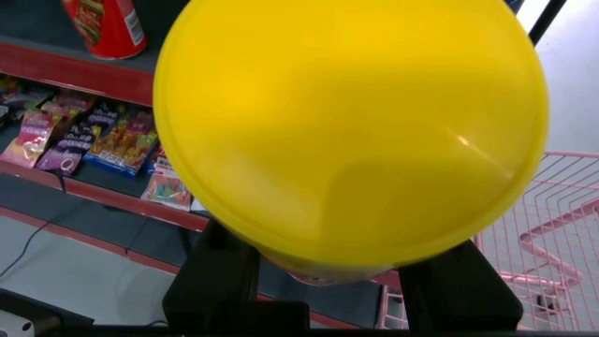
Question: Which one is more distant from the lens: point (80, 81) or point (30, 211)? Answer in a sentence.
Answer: Ranking point (80, 81) and point (30, 211) by depth, the farther comes out as point (30, 211).

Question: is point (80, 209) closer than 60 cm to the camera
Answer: no

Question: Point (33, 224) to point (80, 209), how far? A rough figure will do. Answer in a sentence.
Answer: The segment joining point (33, 224) and point (80, 209) has a length of 20 cm.

